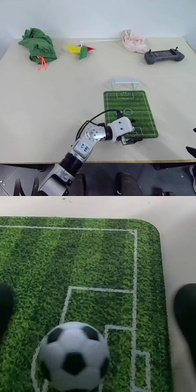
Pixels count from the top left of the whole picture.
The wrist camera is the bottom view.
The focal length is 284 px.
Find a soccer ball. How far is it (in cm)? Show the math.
Pixel: (74, 356)
Opposite edges: (38, 356), (109, 356)
Size in the image = 109 − 38 = 71 px
Physical size ≈ 2.5 cm
Depth = focal length × physical size / size in the image = 284 × 2.5 / 71 = 10.0 cm
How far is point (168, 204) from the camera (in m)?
0.199
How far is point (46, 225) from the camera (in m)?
0.190
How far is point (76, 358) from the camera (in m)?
0.093
